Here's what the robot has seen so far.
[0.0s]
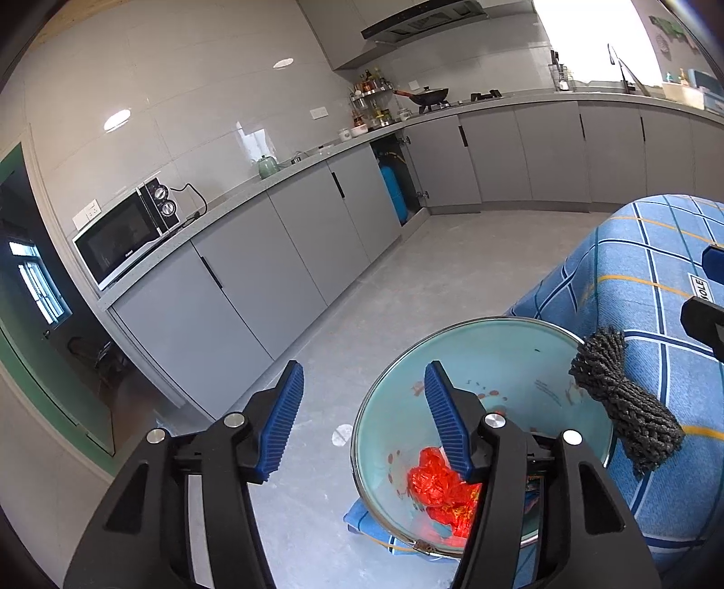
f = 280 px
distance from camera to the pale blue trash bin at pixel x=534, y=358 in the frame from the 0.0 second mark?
approx. 24.8 cm

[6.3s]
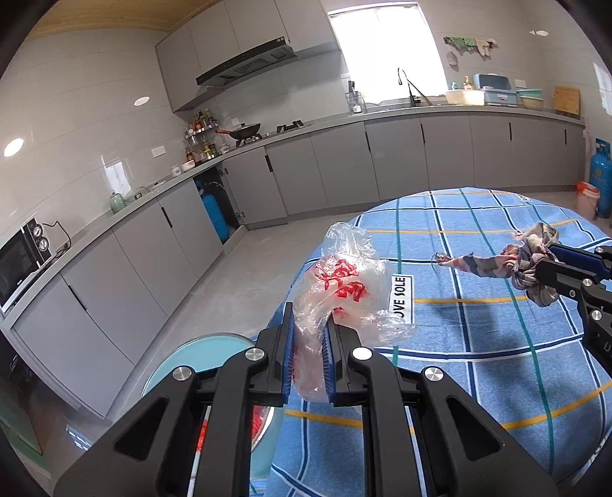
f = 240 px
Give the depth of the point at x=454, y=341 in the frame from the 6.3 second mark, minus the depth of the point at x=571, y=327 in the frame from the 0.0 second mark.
-8.4 cm

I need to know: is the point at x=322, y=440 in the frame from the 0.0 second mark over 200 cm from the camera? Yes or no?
no

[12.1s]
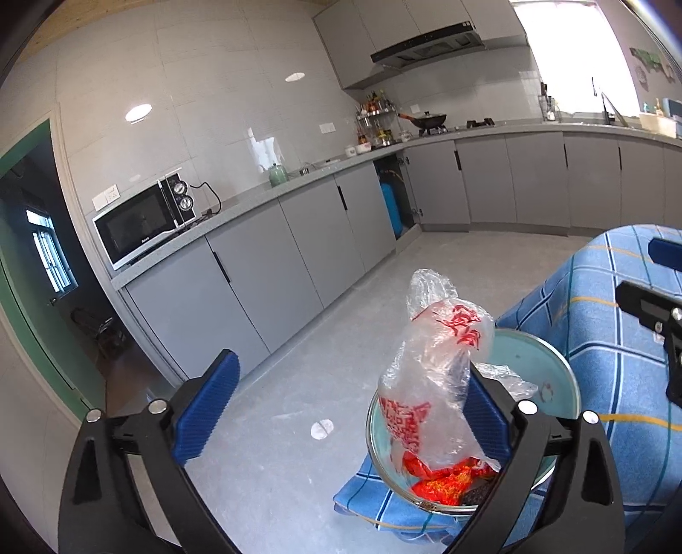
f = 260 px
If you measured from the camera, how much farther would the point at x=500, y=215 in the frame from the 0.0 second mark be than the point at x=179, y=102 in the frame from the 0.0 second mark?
approx. 63.1 cm

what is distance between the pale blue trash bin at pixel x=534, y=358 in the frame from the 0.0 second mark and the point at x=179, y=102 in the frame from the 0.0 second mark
approx. 196.5 cm

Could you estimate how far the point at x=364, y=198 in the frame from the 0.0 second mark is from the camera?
approx. 154.8 cm

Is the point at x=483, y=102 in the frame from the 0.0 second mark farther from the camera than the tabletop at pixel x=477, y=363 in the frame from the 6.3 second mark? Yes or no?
yes

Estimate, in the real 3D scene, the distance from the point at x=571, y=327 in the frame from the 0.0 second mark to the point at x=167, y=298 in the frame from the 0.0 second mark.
approx. 111.6 cm

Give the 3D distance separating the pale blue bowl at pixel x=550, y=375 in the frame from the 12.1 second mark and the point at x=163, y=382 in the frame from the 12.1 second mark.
approx. 197.1 cm

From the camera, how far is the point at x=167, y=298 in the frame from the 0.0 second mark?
approx. 83.1 cm

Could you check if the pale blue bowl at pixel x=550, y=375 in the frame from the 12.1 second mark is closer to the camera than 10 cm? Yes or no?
no

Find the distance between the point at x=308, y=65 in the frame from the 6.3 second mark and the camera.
approx. 176.9 cm

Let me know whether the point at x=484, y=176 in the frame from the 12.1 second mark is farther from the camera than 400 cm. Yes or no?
no

